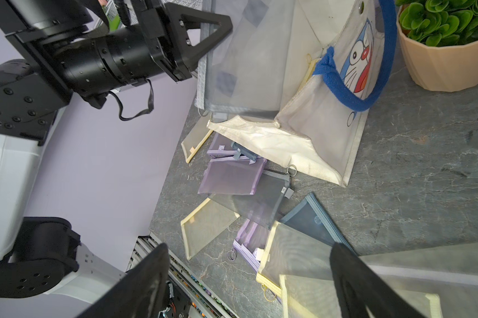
Would the green plant located at [449, 16] survive a crop that discards everything to the left of the gripper? Format: JSON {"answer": "yes"}
Were the green plant located at [449, 16] dragged directly away from the gripper, would it drift right or left in this view? Format: JSON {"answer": "right"}
